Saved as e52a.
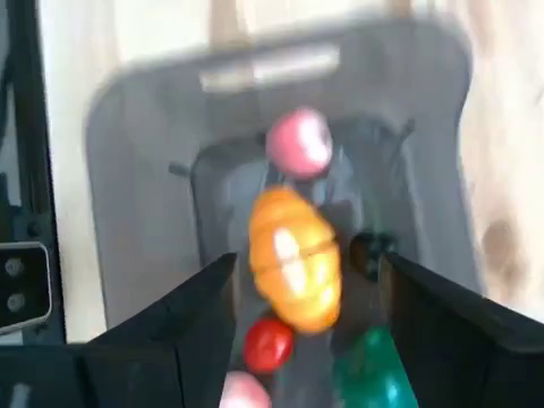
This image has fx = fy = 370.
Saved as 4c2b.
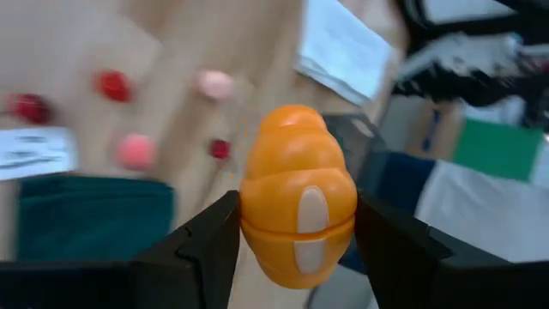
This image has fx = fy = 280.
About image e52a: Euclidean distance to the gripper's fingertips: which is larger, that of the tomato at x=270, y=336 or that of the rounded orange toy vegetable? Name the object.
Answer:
The tomato
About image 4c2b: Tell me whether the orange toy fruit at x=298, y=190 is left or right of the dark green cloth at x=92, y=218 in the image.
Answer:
Right
